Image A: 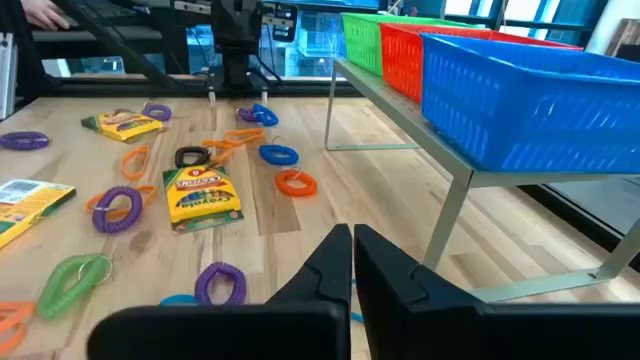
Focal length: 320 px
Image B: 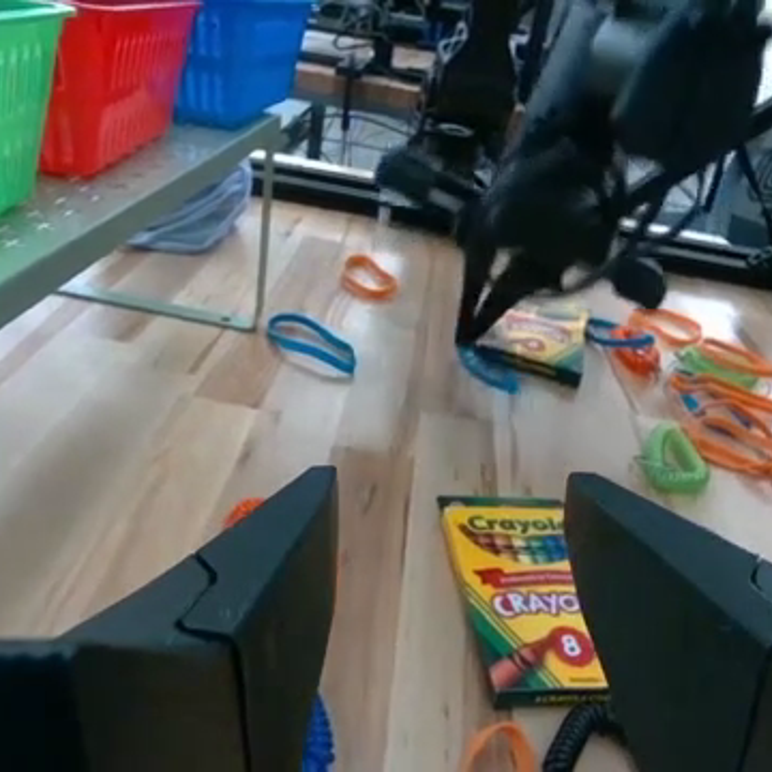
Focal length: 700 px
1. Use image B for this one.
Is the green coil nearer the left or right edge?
right
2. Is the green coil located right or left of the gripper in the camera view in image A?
left
